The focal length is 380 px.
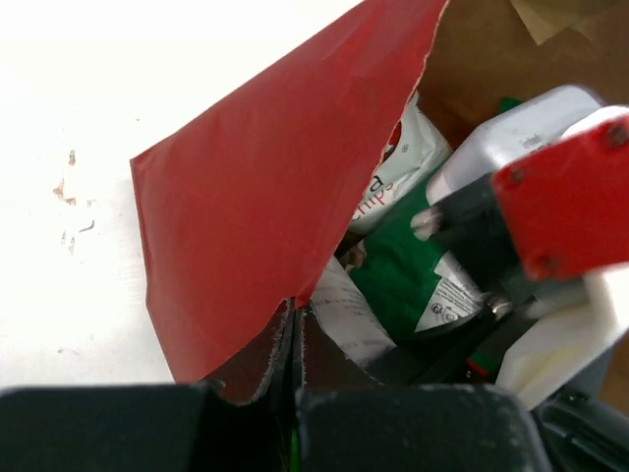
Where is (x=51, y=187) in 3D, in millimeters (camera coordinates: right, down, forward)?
(-243, -47, 342)

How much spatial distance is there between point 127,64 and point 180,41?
5.9cm

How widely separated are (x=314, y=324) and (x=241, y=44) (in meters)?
0.391

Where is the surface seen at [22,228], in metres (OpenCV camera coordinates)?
(-0.261, -0.009, 0.331)

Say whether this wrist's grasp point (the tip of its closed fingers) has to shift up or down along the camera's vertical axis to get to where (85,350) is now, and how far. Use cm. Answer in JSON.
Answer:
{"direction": "down", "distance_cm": 7.3}

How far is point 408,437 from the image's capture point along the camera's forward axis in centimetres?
3.1

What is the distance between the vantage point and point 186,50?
0.394 metres

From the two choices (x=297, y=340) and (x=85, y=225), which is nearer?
(x=297, y=340)

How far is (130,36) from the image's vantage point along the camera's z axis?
1.245 ft

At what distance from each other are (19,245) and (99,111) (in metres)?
0.141

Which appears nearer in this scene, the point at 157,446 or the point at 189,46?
the point at 157,446

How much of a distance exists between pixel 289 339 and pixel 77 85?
0.382 metres

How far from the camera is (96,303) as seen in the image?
0.340 meters

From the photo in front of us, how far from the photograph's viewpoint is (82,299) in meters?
0.337

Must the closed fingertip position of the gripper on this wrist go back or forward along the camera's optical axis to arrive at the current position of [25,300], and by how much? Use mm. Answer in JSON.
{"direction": "forward", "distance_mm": 176}

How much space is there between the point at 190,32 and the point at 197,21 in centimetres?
1.6

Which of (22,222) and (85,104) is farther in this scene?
(85,104)

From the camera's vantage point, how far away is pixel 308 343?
0.097 meters

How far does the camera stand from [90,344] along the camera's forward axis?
1.097ft

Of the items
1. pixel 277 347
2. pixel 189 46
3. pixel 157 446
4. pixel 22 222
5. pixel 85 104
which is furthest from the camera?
pixel 189 46

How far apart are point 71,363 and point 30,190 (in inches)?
6.17

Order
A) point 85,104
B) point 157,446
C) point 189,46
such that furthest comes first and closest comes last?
point 189,46, point 85,104, point 157,446

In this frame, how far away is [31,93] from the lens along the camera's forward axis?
1.138ft

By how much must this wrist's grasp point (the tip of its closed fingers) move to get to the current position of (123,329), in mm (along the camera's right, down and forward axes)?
(-170, 58, 195)

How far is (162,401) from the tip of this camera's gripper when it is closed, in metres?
0.117

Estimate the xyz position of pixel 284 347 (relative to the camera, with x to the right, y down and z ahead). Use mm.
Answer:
(-9, 27, 95)

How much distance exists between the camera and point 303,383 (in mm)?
73
